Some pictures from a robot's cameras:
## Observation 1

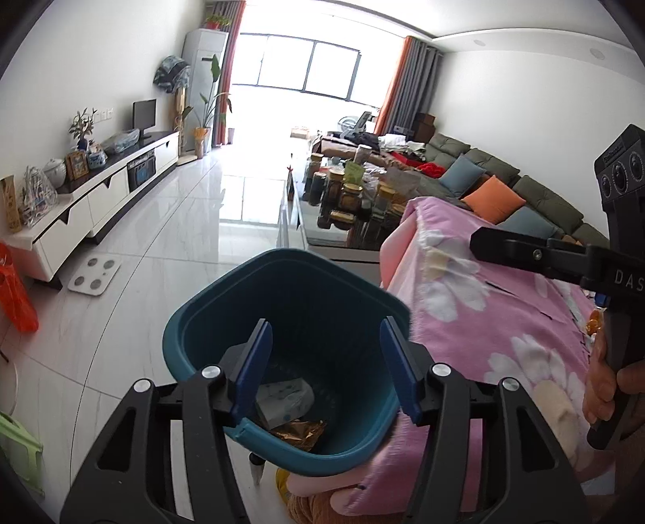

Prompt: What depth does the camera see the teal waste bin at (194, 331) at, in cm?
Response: 17 centimetres.

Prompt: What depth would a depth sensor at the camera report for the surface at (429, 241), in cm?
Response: 24 centimetres.

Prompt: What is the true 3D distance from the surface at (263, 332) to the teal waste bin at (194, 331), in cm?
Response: 11 centimetres.

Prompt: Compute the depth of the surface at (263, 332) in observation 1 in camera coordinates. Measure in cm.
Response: 9 centimetres.

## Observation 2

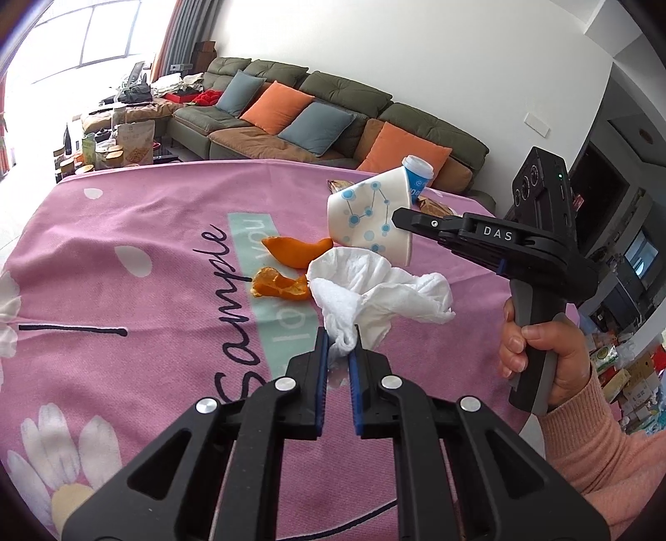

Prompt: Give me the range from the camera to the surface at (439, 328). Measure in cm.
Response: 22 centimetres.

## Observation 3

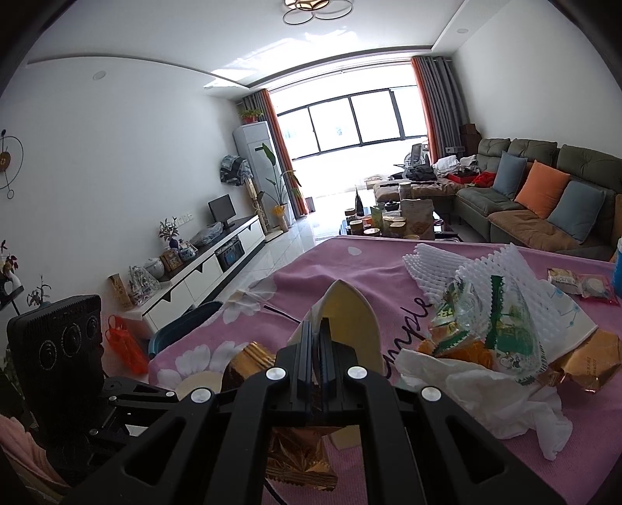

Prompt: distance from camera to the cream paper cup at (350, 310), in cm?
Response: 12 centimetres.

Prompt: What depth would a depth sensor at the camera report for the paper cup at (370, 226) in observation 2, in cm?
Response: 22 centimetres.

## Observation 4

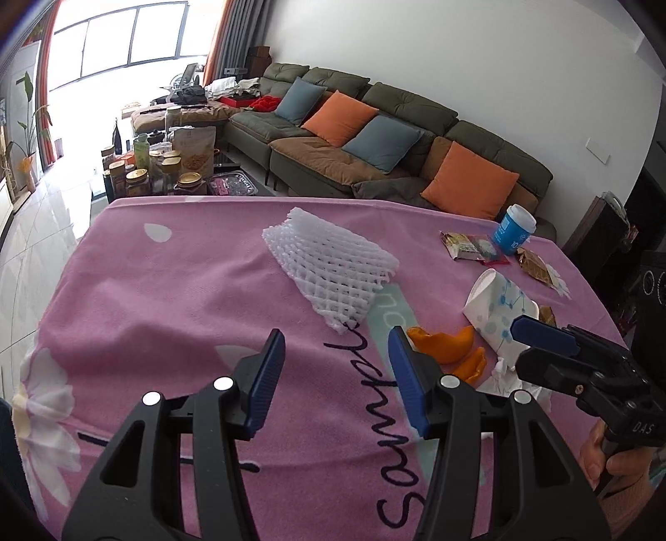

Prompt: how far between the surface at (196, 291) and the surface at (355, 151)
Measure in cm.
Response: 137 centimetres.

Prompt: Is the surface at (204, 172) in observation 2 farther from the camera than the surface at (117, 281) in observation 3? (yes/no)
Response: No.

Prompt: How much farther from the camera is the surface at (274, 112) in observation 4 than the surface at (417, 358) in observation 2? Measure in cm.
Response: 149 centimetres.

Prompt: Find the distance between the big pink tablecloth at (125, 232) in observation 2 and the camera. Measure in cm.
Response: 16 centimetres.

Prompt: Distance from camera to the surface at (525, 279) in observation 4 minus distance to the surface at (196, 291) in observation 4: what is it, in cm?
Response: 14 centimetres.

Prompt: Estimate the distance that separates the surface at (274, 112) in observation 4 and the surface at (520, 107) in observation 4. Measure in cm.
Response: 171 centimetres.

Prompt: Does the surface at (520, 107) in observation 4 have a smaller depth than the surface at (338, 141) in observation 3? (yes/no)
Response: Yes.

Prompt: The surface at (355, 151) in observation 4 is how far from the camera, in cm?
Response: 133 centimetres.

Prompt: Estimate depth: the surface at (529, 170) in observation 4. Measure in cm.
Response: 96 centimetres.

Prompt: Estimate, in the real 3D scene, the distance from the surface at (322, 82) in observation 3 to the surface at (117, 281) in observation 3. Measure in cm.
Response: 373 centimetres.

